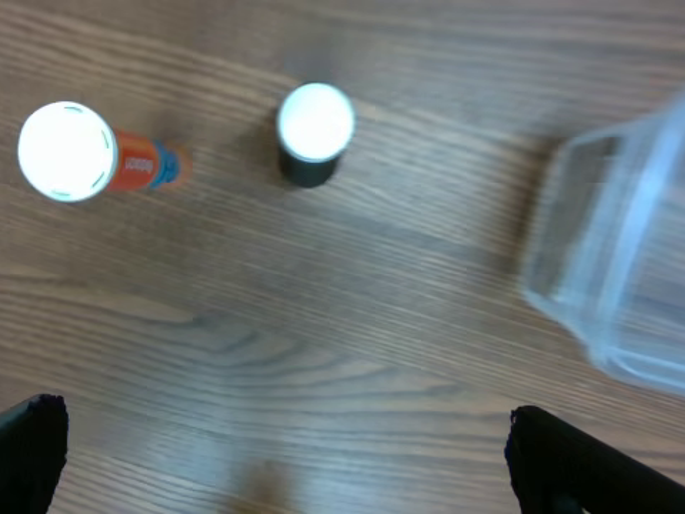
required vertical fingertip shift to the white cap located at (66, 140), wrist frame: 38 mm up
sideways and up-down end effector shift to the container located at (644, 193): 151 mm to the right and 12 mm up
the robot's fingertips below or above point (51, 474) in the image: above
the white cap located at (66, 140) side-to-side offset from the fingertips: 77 mm to the left
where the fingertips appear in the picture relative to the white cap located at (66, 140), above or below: below
